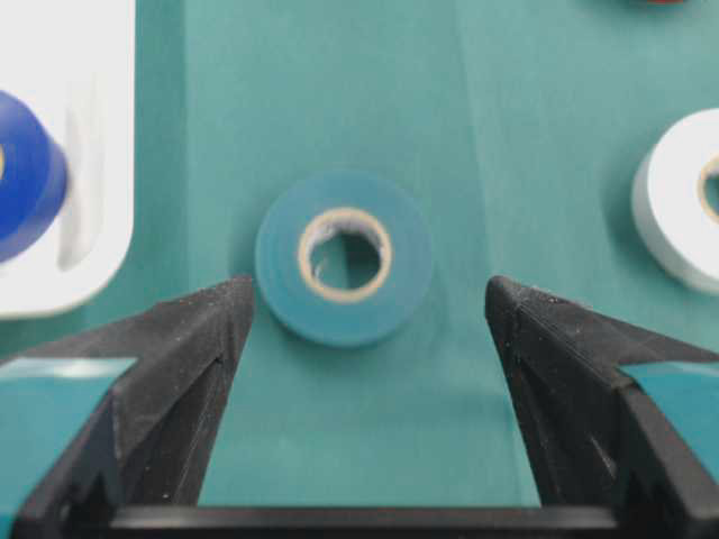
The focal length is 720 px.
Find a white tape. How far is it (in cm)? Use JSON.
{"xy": [680, 202], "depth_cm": 29.4}
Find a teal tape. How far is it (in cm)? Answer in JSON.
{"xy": [345, 256], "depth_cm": 30.3}
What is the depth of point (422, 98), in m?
0.325
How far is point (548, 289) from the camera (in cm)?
30.2
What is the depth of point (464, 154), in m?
0.318
